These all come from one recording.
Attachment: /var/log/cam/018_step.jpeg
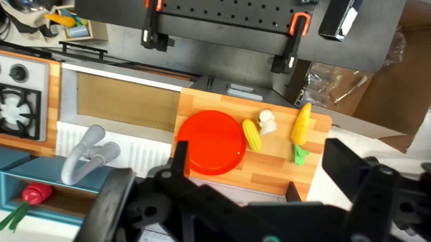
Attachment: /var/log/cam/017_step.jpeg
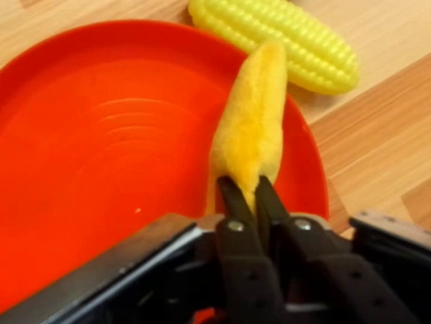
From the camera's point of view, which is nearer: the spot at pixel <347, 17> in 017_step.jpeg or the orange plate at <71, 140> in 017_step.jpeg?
orange plate at <71, 140> in 017_step.jpeg

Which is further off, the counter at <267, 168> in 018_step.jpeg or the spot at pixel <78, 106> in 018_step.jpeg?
spot at pixel <78, 106> in 018_step.jpeg

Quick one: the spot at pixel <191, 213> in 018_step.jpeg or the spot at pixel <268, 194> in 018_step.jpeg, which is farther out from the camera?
spot at pixel <268, 194> in 018_step.jpeg

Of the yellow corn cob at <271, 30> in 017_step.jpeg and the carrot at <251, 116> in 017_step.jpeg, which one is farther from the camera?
yellow corn cob

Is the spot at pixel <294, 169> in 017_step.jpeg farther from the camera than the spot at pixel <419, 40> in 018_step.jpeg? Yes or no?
no

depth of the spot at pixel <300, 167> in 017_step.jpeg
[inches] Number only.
8.8

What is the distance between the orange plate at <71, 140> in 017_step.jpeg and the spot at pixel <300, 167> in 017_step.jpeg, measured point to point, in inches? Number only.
4.4

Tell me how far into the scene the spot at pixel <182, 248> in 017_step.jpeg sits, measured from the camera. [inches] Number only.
4.6

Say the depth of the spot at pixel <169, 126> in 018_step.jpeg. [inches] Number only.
30.1

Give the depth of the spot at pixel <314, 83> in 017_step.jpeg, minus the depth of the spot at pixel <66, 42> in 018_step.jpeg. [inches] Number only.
-37.0

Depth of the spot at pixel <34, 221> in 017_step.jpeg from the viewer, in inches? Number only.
8.0

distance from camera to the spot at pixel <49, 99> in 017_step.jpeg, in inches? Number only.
8.0

